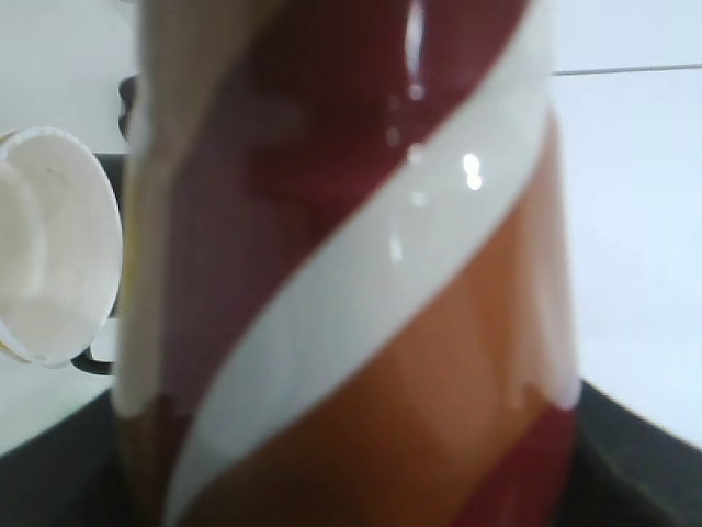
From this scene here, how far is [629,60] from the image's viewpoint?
509mm

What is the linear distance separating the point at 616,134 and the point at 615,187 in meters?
0.049

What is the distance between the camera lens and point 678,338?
19.31 inches

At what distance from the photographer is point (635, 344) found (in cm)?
49.1

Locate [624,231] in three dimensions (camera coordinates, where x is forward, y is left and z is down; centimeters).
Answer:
(50.0, -25.0, -1.1)

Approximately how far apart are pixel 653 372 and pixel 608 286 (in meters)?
0.086

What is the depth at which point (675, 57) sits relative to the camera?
509mm

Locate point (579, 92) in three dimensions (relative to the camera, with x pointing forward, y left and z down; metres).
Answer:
(0.506, -0.211, -0.141)

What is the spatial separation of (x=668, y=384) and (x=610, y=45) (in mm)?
316

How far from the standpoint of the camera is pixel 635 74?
1.663 feet

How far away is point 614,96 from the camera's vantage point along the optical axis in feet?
1.660

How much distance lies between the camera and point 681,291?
494 millimetres

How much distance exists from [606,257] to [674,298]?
70mm

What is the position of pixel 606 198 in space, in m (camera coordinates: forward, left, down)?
(0.502, -0.234, -0.042)

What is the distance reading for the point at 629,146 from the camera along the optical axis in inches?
19.86

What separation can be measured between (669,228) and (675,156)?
0.068 metres

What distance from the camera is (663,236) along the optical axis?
49.9 centimetres
